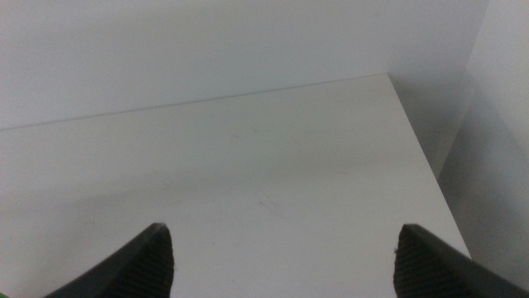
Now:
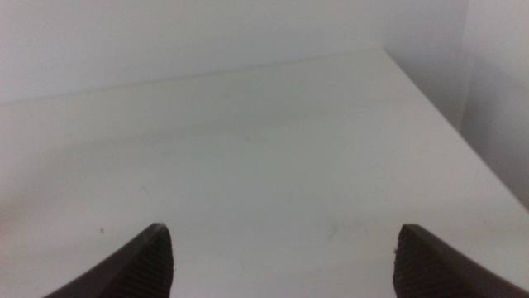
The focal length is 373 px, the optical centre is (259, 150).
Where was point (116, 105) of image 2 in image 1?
[129, 142]
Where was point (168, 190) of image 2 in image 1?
[197, 270]
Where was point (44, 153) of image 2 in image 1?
[72, 208]
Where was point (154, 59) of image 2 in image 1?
[162, 88]
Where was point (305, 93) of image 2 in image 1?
[313, 143]
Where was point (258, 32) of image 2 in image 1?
[266, 65]
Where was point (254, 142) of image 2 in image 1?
[269, 211]
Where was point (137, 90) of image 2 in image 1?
[147, 119]
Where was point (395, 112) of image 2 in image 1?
[397, 180]
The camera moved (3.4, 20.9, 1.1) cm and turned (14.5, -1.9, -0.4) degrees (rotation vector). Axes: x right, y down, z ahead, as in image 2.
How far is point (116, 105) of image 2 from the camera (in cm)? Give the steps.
Same point in image 1: (129, 142)
Lens distortion: small
Corrected for the turn = (129, 142) rotated by (-14.5, 1.9, 0.4) degrees = (139, 237)
Disparity in y = 237 - 105 = 132 px
Pixels from centre = 237 - 150 = 87 px
Depth = (focal length * move down - pixels from centre * move ahead) / disparity = (373 * 20.9 - 87 * 1.1) / 132 = (7795.7 - 95.7) / 132 = 7700 / 132 = 58.3 cm
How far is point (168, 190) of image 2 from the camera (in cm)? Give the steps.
Same point in image 1: (197, 270)
Lens distortion: small
Corrected for the turn = (197, 270) rotated by (-14.5, 1.9, 0.4) degrees = (201, 385)
Disparity in y = 385 - 190 = 195 px
Pixels from centre = 385 - 150 = 235 px
Depth = (focal length * move down - pixels from centre * move ahead) / disparity = (373 * 20.9 - 235 * 1.1) / 195 = (7795.7 - 258.5) / 195 = 7537.2 / 195 = 38.7 cm
